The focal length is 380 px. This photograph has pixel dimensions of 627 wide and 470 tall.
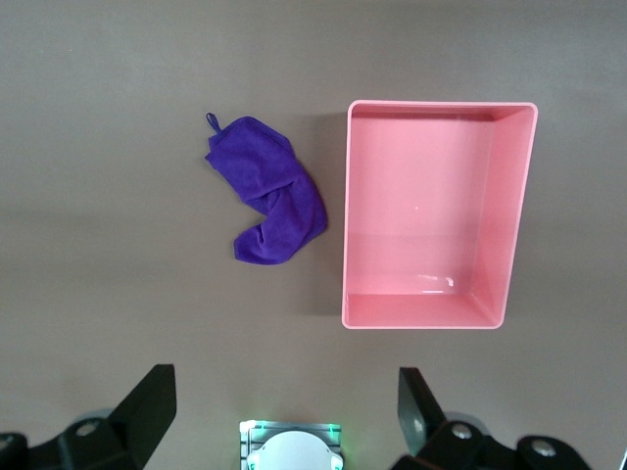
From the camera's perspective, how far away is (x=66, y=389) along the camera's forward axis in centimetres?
71.5

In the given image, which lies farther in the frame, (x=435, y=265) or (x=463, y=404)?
(x=463, y=404)

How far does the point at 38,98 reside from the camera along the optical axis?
56.3cm

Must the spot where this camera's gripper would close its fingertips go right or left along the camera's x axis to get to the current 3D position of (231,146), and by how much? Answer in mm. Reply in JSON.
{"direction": "left", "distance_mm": 117}

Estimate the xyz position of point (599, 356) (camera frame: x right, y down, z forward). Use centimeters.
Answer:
(52.4, 22.3, 69.4)

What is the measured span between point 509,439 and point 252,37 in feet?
2.845

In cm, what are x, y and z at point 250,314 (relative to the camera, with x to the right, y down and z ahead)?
(-11.6, 13.8, 67.0)

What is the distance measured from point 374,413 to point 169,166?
23.05 inches

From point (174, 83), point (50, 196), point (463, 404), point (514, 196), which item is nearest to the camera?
point (514, 196)

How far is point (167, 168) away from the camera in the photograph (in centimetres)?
59.6

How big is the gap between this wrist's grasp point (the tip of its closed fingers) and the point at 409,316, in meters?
0.457

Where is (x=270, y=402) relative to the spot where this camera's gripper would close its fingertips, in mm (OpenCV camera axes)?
(-76, 260, 560)

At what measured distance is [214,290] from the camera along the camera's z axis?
65.7 centimetres

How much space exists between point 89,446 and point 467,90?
60.8 cm

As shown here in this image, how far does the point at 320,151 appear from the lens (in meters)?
0.589

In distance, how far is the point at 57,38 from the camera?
1.771ft

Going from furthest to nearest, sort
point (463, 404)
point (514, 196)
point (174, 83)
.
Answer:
point (463, 404)
point (174, 83)
point (514, 196)

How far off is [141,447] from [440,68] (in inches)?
23.03

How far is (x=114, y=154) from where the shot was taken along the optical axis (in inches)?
23.15

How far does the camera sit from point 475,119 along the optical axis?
1.868 feet

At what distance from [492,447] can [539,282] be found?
0.644 metres

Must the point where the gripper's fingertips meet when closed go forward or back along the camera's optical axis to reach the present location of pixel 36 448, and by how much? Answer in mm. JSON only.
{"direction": "back", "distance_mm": 59}

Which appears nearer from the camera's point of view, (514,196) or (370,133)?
(514,196)

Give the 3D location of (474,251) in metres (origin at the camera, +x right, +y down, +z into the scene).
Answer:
(0.265, 0.024, 0.631)

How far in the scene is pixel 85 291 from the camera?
25.80 inches

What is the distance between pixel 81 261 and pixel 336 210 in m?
0.441

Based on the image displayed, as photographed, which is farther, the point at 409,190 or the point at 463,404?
the point at 463,404
